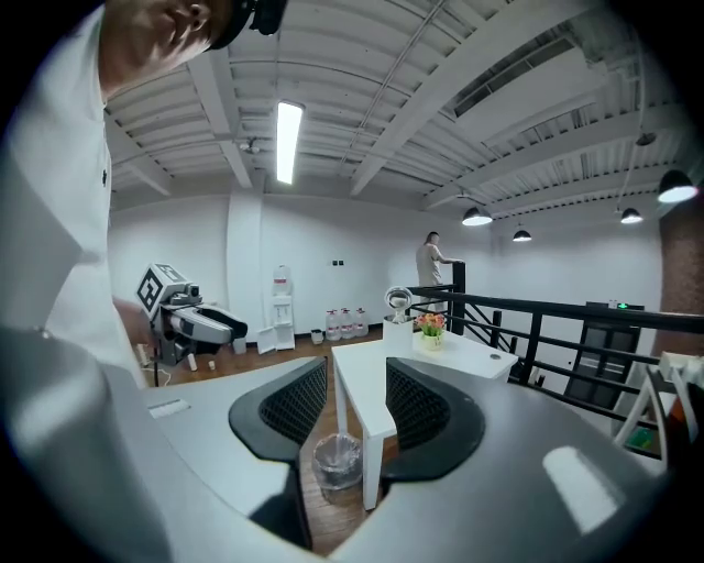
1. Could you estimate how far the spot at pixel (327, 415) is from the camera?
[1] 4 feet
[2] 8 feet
1
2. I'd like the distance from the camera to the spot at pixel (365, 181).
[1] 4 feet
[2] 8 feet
2
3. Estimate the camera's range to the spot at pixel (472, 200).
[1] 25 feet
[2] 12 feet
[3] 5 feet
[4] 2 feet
2
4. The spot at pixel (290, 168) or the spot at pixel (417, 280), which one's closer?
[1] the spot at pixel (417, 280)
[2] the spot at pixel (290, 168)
2
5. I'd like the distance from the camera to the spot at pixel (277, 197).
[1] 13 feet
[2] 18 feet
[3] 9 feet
3
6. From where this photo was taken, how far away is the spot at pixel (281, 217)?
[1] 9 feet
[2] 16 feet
1
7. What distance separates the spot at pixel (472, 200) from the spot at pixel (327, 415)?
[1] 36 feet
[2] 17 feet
2
